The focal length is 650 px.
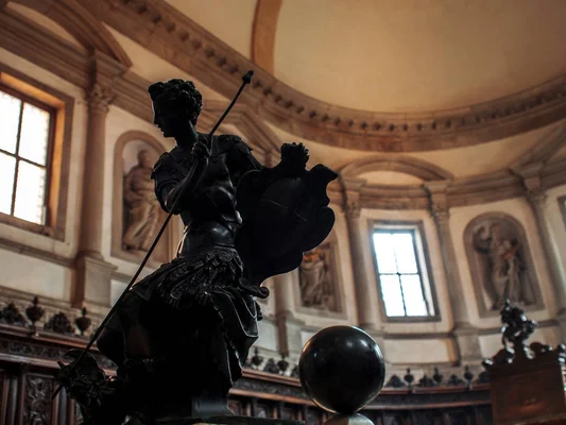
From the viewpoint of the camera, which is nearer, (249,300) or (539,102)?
(249,300)

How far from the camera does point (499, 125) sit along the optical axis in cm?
1595

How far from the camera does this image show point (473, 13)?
51.2ft

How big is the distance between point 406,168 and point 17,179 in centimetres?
968

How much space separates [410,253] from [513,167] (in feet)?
10.3

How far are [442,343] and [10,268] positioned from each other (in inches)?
372

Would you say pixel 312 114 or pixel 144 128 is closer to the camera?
pixel 144 128

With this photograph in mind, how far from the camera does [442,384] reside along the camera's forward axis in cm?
1244

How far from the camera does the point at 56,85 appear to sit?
402 inches

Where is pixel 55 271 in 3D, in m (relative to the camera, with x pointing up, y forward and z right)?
(-0.81, 8.79, -3.12)

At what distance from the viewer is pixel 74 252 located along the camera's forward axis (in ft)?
30.4

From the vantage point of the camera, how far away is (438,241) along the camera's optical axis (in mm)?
15401

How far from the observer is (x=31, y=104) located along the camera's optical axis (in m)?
10.0

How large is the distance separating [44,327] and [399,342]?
8.76 metres

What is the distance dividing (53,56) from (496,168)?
34.5ft

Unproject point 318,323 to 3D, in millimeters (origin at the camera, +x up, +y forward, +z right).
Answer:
(-2255, 13125, 711)

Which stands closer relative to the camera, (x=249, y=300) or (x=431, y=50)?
(x=249, y=300)

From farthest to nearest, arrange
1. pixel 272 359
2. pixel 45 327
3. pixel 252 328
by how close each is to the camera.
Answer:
pixel 272 359 > pixel 45 327 > pixel 252 328

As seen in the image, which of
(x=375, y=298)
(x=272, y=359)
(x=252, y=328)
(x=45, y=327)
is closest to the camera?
(x=252, y=328)

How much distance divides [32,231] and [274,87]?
23.6 ft

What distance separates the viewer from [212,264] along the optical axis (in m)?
2.72

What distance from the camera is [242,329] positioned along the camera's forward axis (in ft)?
8.71

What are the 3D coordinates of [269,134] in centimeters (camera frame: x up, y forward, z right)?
(166, 1372, -29)
